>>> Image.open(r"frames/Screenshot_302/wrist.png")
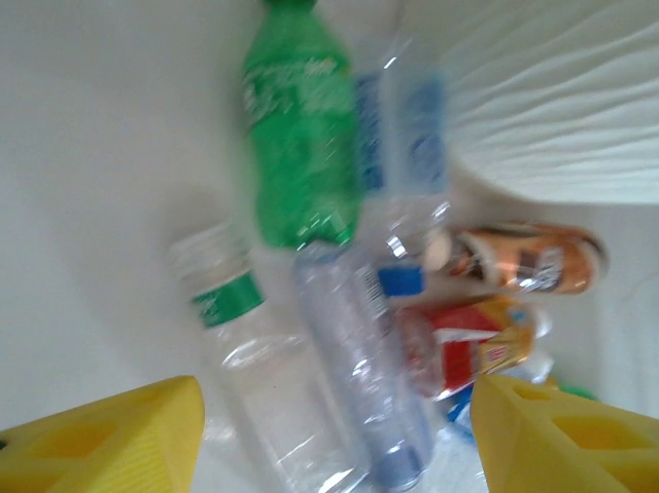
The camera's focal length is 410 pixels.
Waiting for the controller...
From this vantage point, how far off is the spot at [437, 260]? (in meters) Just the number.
0.285

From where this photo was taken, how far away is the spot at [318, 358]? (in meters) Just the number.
0.278

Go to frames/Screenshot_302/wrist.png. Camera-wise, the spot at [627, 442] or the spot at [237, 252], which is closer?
spot at [627, 442]

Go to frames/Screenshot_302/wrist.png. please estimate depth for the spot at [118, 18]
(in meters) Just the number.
0.216

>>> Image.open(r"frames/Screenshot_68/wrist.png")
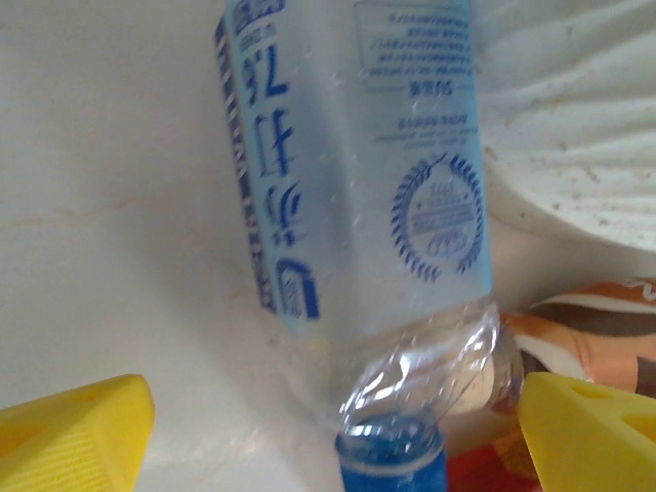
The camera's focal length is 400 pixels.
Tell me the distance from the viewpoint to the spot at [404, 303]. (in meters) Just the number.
0.088

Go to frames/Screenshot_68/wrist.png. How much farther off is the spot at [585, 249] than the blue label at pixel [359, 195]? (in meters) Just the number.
0.118

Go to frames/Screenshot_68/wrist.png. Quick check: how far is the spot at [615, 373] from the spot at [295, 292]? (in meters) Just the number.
0.127

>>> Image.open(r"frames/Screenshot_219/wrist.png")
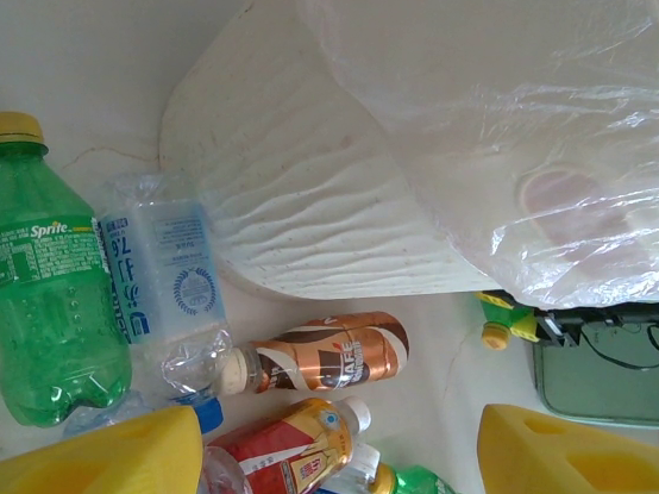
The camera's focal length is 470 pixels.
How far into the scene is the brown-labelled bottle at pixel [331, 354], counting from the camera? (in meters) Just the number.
0.348

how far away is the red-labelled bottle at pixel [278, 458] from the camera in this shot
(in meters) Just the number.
0.295

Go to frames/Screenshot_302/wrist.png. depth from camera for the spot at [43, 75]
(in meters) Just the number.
0.202

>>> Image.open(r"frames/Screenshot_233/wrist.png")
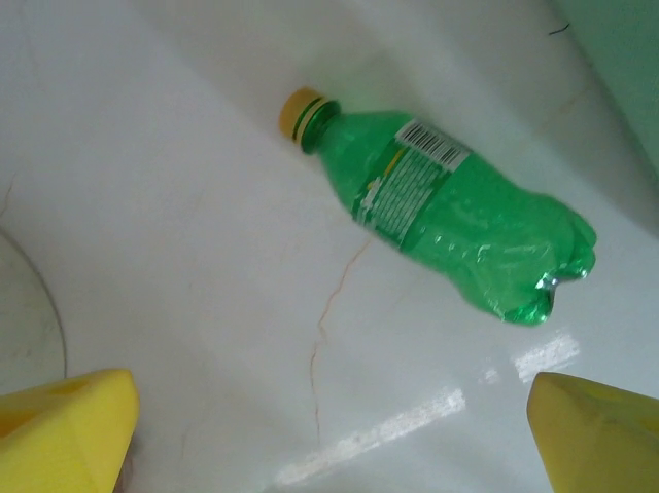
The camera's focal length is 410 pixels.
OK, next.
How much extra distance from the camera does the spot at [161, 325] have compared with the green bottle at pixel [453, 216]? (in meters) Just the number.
0.112

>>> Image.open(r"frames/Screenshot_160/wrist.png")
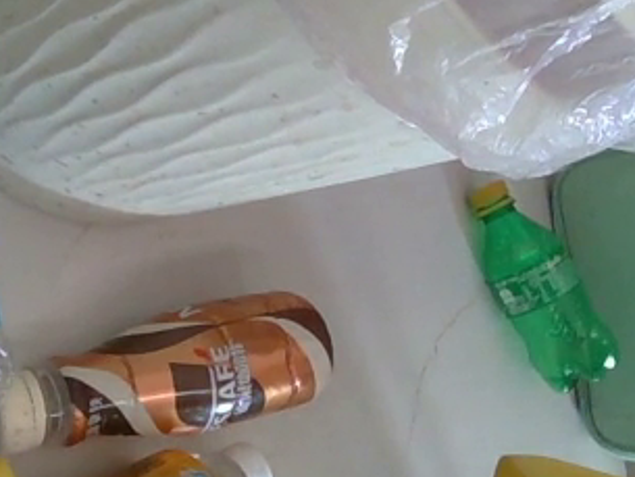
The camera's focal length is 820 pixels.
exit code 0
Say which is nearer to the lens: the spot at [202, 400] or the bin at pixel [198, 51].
bin at pixel [198, 51]

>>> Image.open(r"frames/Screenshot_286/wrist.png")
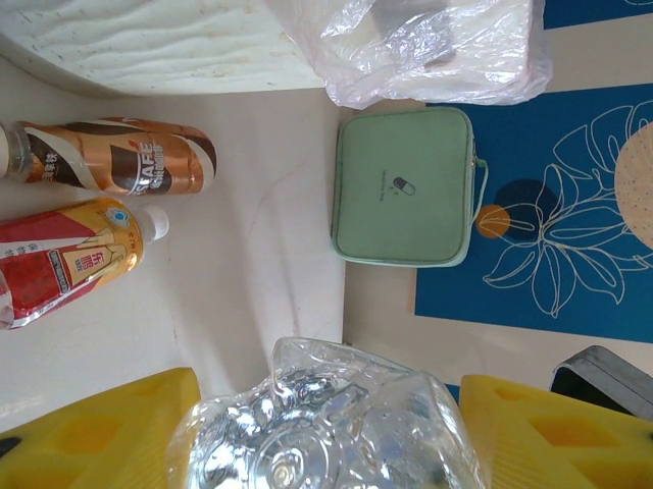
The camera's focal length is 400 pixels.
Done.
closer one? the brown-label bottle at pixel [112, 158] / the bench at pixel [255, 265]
brown-label bottle

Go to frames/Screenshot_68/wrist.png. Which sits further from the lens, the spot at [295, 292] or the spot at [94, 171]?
spot at [94, 171]

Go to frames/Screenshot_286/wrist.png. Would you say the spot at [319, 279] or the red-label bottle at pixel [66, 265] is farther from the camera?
spot at [319, 279]

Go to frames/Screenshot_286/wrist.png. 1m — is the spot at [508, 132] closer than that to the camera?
Yep.

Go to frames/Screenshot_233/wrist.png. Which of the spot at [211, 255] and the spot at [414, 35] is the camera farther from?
spot at [211, 255]

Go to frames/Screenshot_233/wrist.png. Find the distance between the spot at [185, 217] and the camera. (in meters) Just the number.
0.263

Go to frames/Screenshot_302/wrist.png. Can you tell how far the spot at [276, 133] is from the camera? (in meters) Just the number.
0.210

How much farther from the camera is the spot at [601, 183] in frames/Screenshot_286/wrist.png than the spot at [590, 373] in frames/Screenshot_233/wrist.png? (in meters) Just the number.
0.432

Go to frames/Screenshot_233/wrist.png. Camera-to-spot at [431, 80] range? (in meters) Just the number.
0.219

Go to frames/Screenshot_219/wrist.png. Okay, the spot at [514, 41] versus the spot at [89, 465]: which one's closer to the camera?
spot at [89, 465]

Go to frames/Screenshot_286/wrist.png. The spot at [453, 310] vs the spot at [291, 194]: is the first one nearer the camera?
Nope.

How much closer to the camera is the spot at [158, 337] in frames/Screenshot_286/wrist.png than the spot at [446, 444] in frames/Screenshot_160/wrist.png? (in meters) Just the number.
0.196

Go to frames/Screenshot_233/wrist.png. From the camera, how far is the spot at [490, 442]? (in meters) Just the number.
0.248

